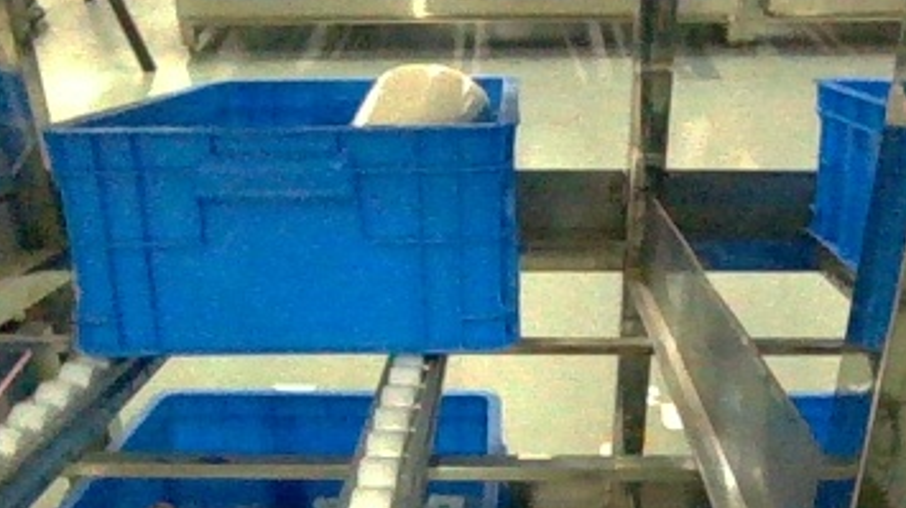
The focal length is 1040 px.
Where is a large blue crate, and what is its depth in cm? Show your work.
Pixel: (241, 223)
Edges: (68, 218), (514, 214)
Span in pixels = sqrt((514 - 68)**2 + (218 - 214)**2) = 446 px
True span ~ 30.3 cm
Depth = focal length * true span / span in pixels = 1040 * 30.3 / 446 = 70.7 cm
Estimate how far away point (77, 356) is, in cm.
74.7
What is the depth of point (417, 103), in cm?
94.1
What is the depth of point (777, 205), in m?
1.097
